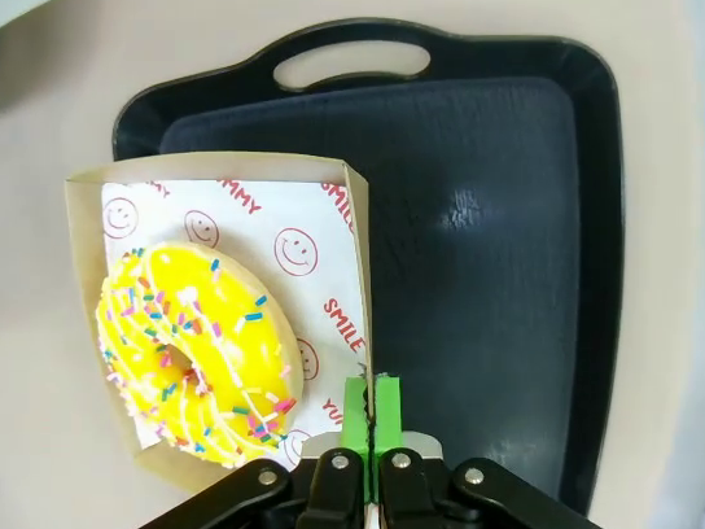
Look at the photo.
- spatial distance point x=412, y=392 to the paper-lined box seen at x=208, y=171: 20 cm
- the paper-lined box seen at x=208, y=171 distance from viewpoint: 16 cm
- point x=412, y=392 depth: 29 cm
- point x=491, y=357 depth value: 28 cm
